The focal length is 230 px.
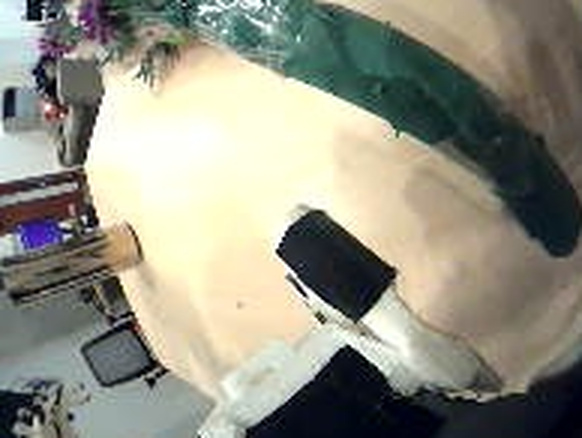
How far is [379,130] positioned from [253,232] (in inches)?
5.61

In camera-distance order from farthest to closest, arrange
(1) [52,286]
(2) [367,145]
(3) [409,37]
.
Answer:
(1) [52,286], (2) [367,145], (3) [409,37]

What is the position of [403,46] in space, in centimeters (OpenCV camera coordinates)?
(4.9, -6.2, 7.0)

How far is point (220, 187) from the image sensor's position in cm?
22.6

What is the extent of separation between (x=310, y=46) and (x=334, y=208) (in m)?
0.114

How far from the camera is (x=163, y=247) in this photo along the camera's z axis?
1.138 feet

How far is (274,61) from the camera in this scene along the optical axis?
0.089 metres

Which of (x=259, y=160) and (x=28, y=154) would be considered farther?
(x=28, y=154)

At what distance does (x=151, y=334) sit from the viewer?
59.2 cm

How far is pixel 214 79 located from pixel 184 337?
1.575 feet

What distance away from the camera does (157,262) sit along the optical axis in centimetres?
38.1

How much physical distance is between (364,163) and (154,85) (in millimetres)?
283

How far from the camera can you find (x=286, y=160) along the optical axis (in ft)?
0.580

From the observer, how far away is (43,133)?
2166mm

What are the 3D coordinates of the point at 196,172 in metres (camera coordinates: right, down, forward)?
(-0.106, -0.050, 0.239)

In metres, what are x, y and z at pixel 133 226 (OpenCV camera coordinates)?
(-0.322, 0.031, 0.406)

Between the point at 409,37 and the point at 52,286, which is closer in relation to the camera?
the point at 409,37

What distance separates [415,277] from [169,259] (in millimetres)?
343

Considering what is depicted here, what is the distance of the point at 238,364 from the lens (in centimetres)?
33.1

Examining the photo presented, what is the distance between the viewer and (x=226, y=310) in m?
0.295

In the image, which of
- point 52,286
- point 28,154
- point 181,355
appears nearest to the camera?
point 52,286

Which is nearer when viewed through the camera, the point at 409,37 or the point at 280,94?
the point at 409,37

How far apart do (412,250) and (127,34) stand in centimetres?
26.7
